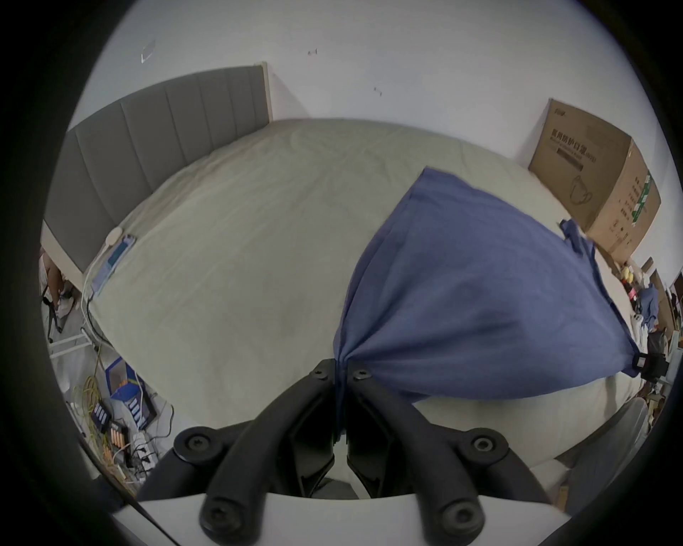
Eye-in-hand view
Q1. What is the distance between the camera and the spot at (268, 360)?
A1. 0.164 metres.

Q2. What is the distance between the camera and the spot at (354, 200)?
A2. 0.320 metres.

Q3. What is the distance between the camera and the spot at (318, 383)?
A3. 0.079 metres.

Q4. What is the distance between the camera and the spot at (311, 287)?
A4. 0.214 metres.

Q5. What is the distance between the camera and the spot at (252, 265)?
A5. 0.232 metres.

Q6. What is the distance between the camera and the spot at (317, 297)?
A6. 0.207 metres.

